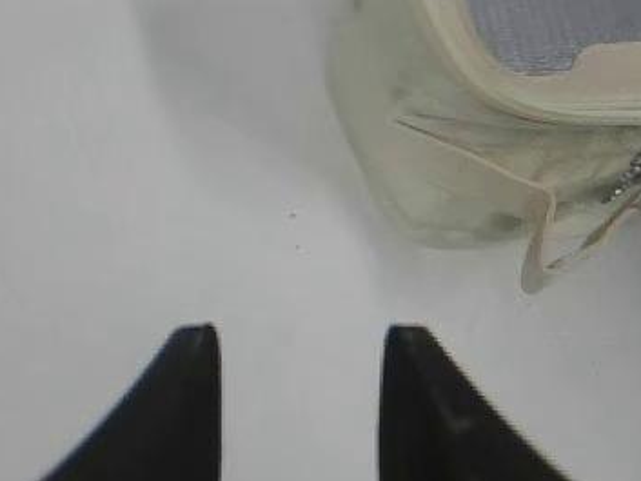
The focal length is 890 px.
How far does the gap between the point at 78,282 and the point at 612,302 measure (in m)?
0.273

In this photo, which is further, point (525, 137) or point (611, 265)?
point (611, 265)

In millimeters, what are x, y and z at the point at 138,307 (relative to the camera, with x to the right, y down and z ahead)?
(-89, 33, 438)

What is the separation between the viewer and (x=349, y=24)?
444mm

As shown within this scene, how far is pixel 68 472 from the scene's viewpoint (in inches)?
3.27

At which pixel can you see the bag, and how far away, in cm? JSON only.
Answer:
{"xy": [427, 138], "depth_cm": 40.5}

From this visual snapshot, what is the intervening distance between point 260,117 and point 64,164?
110 millimetres

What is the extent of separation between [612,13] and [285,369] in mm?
220

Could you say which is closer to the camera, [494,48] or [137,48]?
[494,48]

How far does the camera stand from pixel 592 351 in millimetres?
464

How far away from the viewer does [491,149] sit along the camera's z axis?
393 mm

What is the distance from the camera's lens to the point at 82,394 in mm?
416

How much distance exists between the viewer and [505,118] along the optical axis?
1.200 ft

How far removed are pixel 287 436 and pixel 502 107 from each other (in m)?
0.179

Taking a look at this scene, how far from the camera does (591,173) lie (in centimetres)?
40.9

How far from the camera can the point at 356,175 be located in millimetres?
490

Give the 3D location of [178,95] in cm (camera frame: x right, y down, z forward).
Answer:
(-8.0, -8.2, 49.6)
